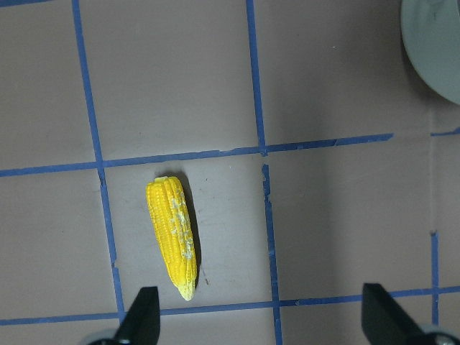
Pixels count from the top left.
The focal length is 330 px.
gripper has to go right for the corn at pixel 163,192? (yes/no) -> No
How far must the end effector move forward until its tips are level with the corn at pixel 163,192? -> 0.283 m
